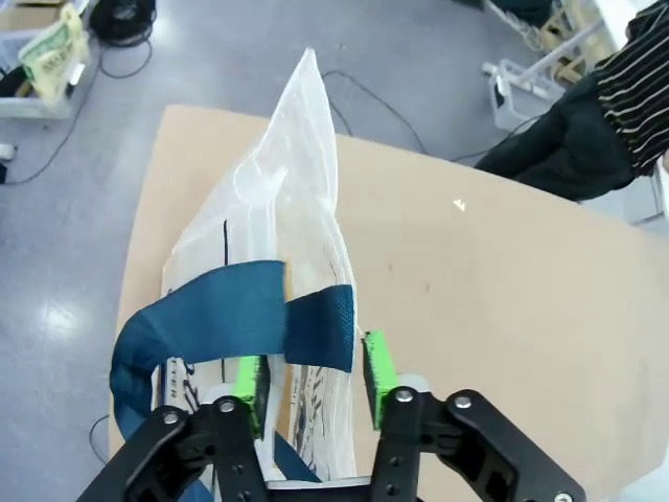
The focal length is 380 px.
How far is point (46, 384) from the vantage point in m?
1.070

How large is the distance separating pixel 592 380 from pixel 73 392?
5.070 feet

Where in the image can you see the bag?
(293, 178)

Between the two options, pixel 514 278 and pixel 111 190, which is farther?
pixel 111 190

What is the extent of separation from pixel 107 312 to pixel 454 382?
1.211 meters

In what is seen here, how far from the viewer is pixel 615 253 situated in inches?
23.89

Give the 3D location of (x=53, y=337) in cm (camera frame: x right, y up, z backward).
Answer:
(-103.9, -30.1, -111.3)

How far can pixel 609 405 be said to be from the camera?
0.545 metres

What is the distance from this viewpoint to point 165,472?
3.34 inches

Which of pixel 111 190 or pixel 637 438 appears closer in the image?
pixel 637 438

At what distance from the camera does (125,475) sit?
0.071 m

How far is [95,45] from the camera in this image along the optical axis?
52.00 inches

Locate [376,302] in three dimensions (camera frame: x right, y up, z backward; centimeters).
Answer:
(5.3, -5.8, -46.2)

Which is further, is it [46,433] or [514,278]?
[46,433]

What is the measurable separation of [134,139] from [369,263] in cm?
127.3

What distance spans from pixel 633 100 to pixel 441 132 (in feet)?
3.454

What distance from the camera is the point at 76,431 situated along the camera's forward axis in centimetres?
107.0

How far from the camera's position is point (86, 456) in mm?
1058
